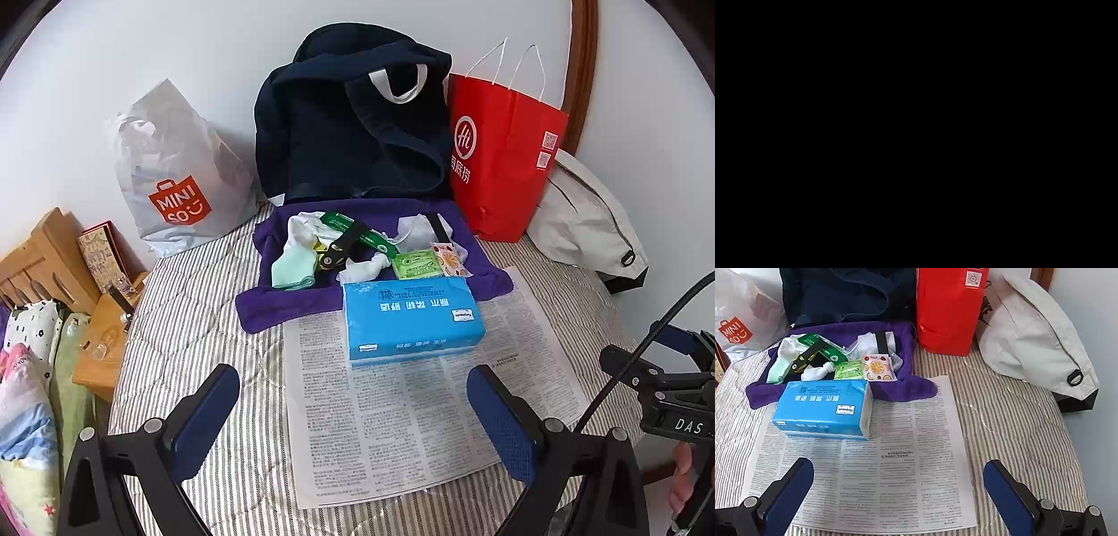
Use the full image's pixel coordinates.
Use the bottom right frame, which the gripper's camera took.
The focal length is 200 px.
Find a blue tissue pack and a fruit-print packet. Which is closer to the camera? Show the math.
Blue tissue pack: pixel (825, 409), depth ~ 28.2 cm
Fruit-print packet: pixel (877, 367), depth ~ 36.8 cm
Comparison: 28.2 < 36.8
Answer: blue tissue pack
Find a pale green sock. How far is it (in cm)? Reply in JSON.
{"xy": [776, 373], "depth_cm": 37.8}
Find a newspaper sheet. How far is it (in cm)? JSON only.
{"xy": [895, 467], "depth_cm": 28.4}
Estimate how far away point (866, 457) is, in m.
0.296
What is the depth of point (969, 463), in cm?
28.2
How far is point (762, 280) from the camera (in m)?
0.453
